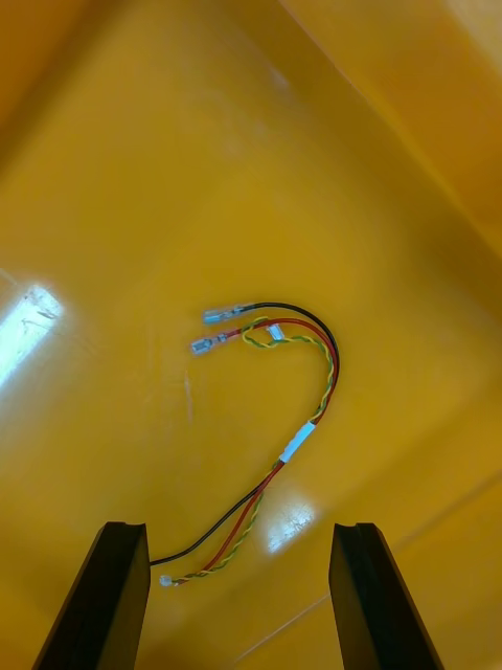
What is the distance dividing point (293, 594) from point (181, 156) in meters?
0.23

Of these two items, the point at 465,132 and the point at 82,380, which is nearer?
the point at 465,132

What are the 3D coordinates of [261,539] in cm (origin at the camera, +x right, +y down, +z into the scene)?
(1.0, 10.8, 21.7)

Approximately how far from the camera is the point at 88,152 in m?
0.17

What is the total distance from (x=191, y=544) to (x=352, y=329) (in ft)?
0.47

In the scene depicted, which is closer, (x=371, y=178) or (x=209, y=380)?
(x=371, y=178)

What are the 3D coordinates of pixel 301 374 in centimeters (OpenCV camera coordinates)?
(2.7, 1.8, 19.0)

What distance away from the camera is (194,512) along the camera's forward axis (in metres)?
0.21

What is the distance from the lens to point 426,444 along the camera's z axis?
0.653ft

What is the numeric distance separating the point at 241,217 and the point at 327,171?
0.04 metres

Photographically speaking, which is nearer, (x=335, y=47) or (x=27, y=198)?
(x=335, y=47)

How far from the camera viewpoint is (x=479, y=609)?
0.585ft

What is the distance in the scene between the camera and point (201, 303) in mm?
181

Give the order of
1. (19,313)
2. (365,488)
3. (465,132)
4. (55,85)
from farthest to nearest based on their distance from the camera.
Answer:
(365,488)
(19,313)
(55,85)
(465,132)

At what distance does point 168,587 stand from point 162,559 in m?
0.02

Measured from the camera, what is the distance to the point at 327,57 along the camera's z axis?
153 millimetres

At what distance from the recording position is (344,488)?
207mm

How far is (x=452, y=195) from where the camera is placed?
16.5cm

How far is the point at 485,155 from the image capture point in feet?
0.45

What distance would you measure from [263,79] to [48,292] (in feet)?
0.41

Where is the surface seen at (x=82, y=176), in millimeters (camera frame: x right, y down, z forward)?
(-65, -65, 168)

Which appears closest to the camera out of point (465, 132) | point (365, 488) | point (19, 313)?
point (465, 132)

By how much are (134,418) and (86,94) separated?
0.458 ft
